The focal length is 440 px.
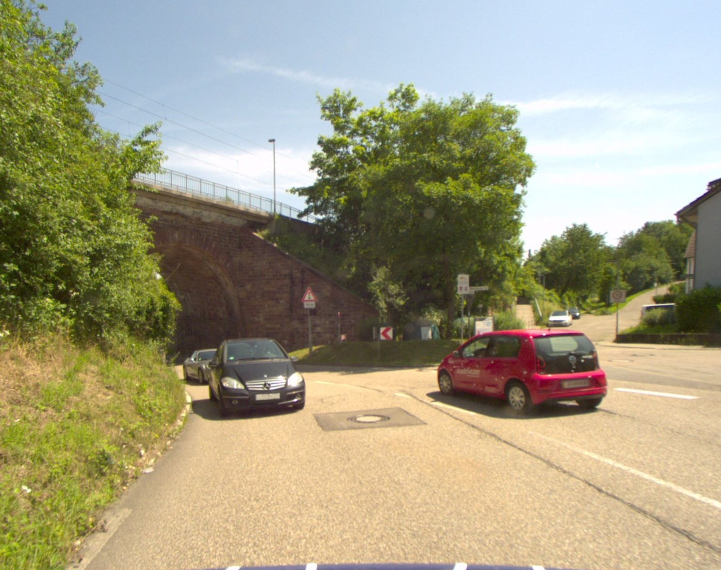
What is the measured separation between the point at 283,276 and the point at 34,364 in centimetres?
2137

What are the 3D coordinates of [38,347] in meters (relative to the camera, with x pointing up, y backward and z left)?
(-0.95, -6.32, 5.07)

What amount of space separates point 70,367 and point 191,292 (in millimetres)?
26134

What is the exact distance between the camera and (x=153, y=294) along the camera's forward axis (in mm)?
13524

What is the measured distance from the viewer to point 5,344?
18.7ft

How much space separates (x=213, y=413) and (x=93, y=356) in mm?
3013

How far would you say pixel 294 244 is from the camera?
28.3 metres

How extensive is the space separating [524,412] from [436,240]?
13481 millimetres

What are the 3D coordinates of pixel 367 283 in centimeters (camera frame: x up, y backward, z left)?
(-2, -2703, -18)

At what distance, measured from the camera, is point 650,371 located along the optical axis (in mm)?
14764

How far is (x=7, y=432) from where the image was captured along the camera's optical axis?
149 inches

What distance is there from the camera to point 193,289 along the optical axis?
31290mm

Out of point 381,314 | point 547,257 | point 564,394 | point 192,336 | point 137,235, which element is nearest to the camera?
point 564,394

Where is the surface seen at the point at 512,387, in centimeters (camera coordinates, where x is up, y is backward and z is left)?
(-181, -790, -260)

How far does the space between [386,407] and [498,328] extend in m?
13.3

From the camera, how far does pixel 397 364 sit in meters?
18.3

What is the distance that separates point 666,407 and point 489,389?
343 cm

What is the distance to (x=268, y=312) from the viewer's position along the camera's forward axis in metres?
27.2

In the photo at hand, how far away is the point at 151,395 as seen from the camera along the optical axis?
823 centimetres

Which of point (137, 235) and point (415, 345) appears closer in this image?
point (137, 235)

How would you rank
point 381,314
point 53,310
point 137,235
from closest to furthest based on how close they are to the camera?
point 53,310, point 137,235, point 381,314

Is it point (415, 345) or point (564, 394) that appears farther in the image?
point (415, 345)

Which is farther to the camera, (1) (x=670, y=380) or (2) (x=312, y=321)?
(2) (x=312, y=321)
